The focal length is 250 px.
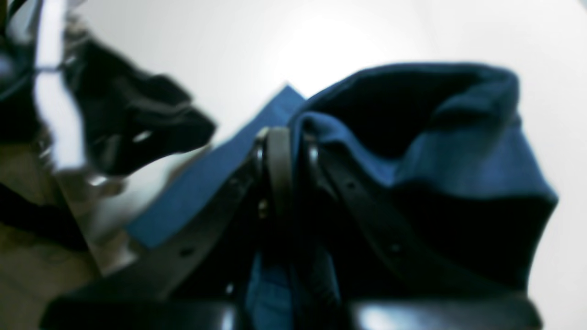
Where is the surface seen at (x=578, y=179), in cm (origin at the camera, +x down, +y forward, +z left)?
(1.3, 22.1, -25.5)

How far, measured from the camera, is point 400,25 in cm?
25.8

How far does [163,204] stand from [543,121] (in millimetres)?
347

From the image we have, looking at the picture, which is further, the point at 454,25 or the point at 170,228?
the point at 454,25

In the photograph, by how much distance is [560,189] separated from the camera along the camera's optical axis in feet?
0.715

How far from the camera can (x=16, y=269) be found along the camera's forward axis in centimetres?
76.9

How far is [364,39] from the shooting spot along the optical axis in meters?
0.251

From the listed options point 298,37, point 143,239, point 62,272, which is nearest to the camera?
point 143,239

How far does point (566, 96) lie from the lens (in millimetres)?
244

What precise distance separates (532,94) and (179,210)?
342mm

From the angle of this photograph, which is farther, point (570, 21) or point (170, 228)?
point (570, 21)

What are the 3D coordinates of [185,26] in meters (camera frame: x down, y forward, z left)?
(-0.137, 0.246, 0.107)

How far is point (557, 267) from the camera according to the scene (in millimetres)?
200

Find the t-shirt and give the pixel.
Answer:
[458, 151]

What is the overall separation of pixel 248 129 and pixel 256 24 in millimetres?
118

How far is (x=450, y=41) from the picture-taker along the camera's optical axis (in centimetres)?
25.5

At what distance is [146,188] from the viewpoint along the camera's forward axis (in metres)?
0.206

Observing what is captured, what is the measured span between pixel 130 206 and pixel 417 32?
1.029ft
